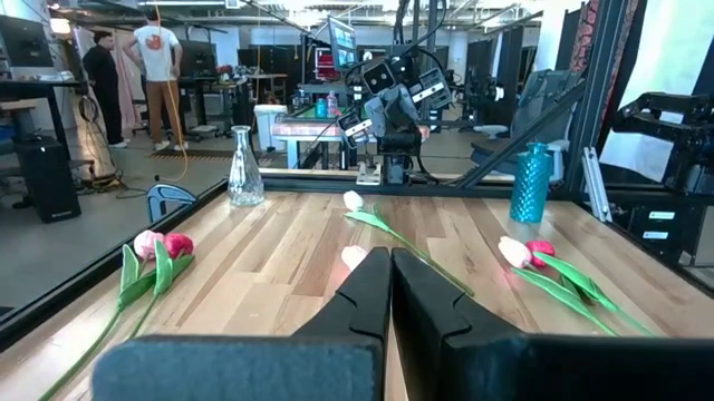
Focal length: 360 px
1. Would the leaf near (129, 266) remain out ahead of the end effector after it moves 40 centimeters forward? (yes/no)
no
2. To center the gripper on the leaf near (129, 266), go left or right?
Left, I think.
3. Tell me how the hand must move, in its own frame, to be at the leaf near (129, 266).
Move 28.9 centimeters to the left, 16.5 centimeters down and 28.5 centimeters forward.
